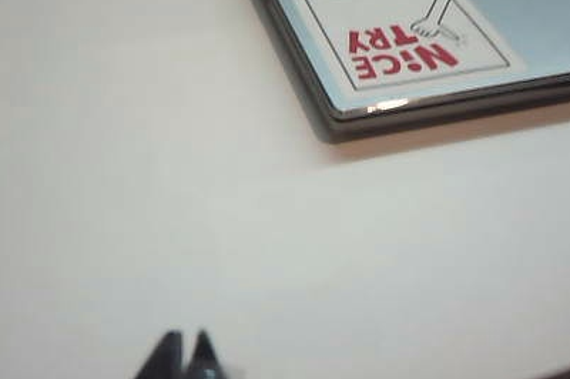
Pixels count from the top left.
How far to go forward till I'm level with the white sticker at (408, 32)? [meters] About 0.232 meters.
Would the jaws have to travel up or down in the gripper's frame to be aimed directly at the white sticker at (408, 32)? Down.
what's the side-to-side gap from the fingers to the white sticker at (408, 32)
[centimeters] Right by 8.5 centimeters.
